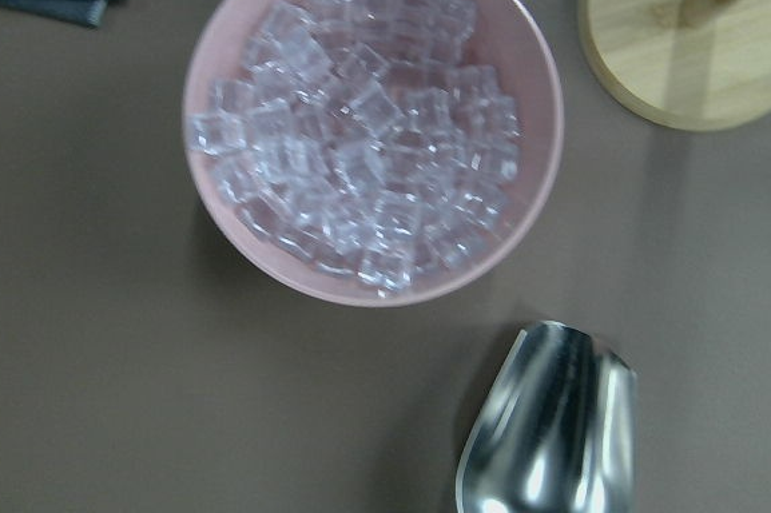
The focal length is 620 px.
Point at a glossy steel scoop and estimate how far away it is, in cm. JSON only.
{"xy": [549, 446], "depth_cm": 33.5}
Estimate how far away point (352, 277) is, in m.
0.331
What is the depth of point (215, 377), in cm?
40.8
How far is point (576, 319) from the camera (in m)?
0.397
